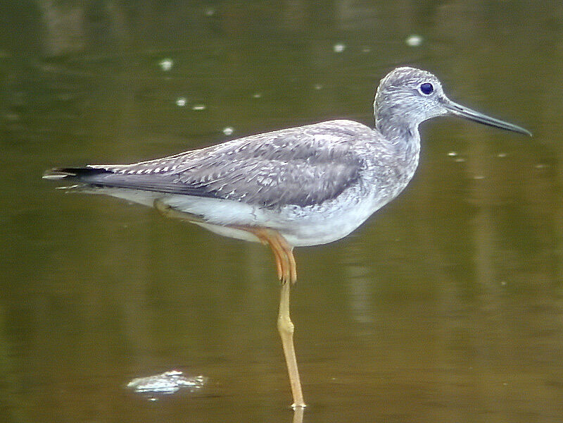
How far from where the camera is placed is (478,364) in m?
6.44

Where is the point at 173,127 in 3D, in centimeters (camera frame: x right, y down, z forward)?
(-108, -84, 1099)

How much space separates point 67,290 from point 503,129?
3.20 meters

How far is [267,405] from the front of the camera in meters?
6.24

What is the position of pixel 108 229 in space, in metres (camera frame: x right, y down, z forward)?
(-1.38, 0.14, 8.72)

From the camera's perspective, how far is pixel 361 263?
311 inches

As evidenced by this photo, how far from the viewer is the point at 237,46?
1373 centimetres

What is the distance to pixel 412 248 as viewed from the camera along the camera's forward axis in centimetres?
805

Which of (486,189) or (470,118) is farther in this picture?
(486,189)

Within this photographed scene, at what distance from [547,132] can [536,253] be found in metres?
2.53

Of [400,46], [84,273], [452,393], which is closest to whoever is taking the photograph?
[452,393]

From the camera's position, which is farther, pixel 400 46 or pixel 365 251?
pixel 400 46

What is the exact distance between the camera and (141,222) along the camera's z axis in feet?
29.1

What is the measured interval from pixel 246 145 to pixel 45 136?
15.9 ft

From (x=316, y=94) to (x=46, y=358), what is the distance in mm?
5532

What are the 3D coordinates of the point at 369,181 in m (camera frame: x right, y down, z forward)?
(0.53, -0.18, 6.53)

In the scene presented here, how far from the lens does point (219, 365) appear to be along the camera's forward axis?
6.60 meters

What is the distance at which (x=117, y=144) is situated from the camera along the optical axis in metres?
10.5

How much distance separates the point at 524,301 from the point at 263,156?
199cm

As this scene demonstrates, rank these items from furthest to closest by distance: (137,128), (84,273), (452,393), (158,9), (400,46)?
(158,9), (400,46), (137,128), (84,273), (452,393)

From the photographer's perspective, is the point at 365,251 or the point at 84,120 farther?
the point at 84,120

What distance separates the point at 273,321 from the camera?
7.14 m

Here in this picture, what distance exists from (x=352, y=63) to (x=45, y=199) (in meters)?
4.57
